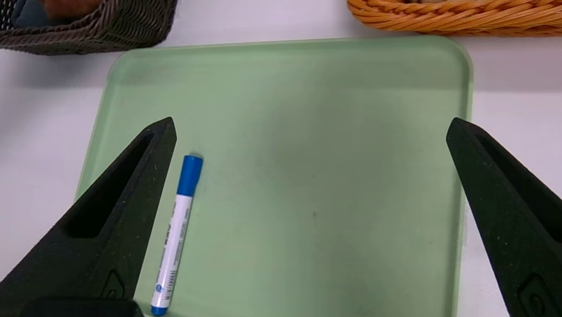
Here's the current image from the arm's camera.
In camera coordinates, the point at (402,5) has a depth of 220mm.
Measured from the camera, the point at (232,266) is 314mm away.
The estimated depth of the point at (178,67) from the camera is 400mm.
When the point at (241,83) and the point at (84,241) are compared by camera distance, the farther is the point at (241,83).
